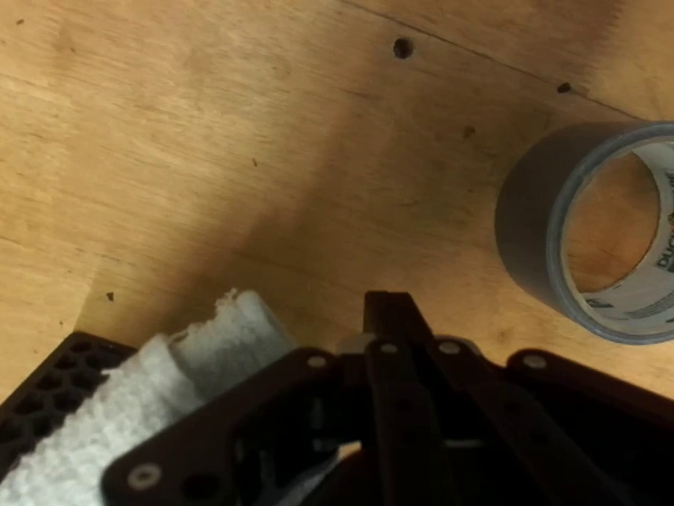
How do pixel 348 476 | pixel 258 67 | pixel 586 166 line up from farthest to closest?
pixel 258 67 > pixel 586 166 > pixel 348 476

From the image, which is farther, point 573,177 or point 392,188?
point 392,188

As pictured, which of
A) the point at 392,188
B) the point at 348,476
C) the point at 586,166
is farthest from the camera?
the point at 392,188

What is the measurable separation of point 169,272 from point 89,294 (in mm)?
40

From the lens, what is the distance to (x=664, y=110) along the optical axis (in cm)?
25.5

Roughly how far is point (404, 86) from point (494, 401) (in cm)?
17.1

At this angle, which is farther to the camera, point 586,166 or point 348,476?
point 586,166

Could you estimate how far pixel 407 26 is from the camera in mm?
231

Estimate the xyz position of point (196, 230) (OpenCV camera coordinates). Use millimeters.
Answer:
(-67, -11, 239)

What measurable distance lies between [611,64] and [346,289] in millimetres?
159

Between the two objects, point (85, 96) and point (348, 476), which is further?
point (85, 96)

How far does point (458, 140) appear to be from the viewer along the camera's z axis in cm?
24.5

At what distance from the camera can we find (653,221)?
0.27 m

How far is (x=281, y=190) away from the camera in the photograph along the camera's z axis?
240 millimetres

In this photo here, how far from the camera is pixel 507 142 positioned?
0.815 ft

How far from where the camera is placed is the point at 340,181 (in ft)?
0.80

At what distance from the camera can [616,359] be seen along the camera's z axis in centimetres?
28.4

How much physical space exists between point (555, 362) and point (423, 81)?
0.15 m

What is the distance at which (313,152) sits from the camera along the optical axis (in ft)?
0.78

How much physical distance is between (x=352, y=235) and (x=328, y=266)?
0.02 m

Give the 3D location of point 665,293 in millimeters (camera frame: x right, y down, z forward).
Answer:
(149, 18, 247)

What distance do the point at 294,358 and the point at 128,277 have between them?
151 mm

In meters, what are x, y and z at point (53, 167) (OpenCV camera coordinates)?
(-0.128, -0.039, 0.224)
